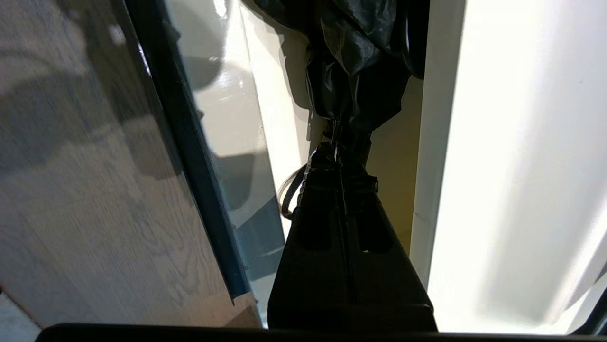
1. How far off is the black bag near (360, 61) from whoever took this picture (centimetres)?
about 16 centimetres
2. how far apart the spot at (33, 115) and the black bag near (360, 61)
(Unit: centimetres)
about 47 centimetres
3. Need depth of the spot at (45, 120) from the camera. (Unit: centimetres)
about 42 centimetres
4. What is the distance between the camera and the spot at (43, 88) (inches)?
about 16 inches
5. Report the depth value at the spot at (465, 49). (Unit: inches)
about 5 inches
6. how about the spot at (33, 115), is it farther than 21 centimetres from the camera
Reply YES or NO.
YES
